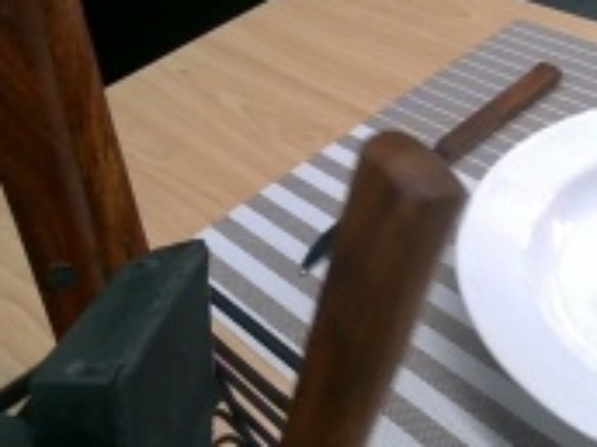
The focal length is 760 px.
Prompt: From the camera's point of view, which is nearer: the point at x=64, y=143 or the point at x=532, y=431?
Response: The point at x=64, y=143

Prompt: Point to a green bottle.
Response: Not found

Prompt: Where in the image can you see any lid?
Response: No lid visible

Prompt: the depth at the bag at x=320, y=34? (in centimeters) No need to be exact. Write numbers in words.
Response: Not in the image

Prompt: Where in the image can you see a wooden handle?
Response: x=359, y=341

